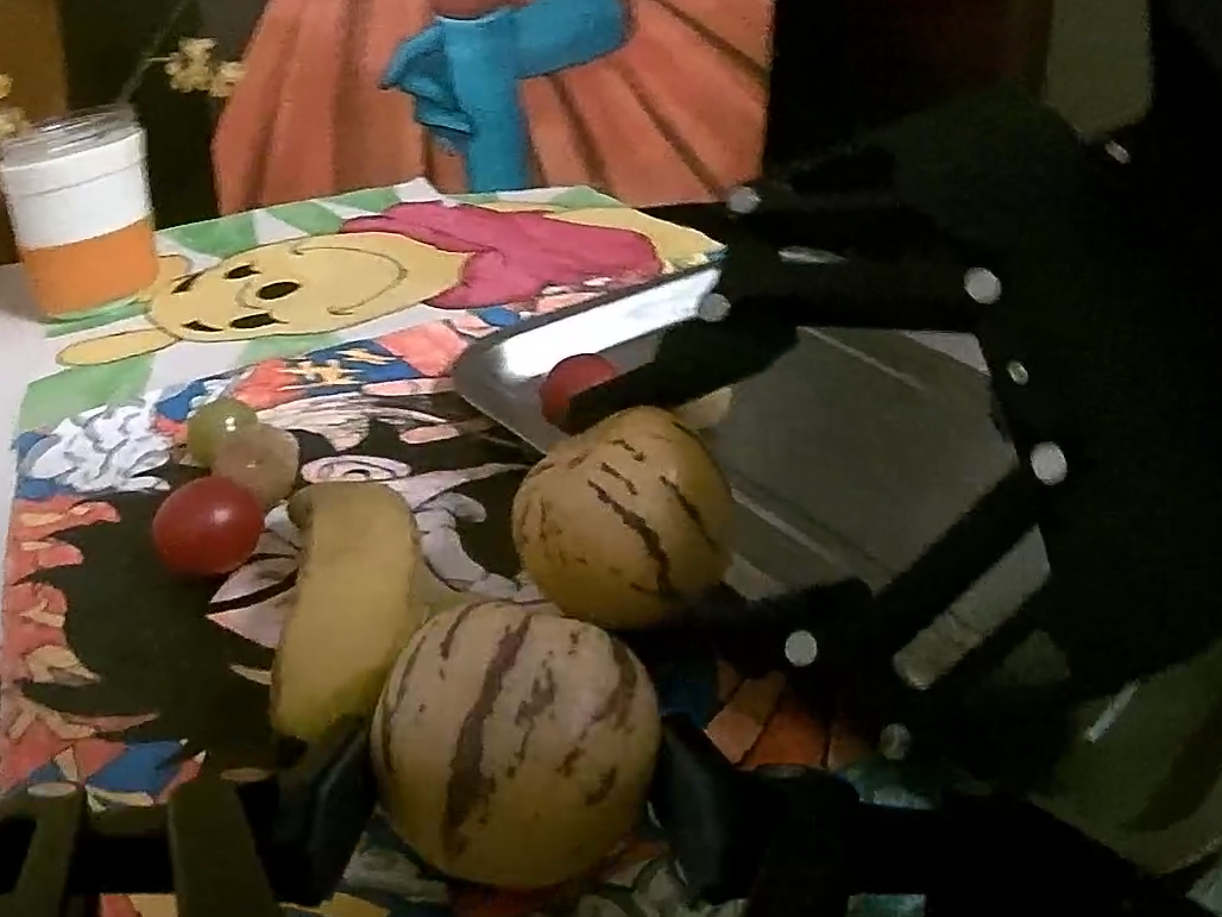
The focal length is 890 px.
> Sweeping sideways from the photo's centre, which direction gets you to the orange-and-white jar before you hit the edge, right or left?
left
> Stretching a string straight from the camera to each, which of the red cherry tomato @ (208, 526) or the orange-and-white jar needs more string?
the orange-and-white jar
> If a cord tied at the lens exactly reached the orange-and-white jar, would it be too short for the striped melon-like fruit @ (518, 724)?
no
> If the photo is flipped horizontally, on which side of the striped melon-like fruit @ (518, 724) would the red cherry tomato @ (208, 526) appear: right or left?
right
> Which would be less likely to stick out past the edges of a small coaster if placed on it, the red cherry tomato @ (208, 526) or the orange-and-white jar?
the red cherry tomato
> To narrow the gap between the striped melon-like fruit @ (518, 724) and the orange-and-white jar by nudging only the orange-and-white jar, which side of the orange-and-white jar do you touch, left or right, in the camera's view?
left
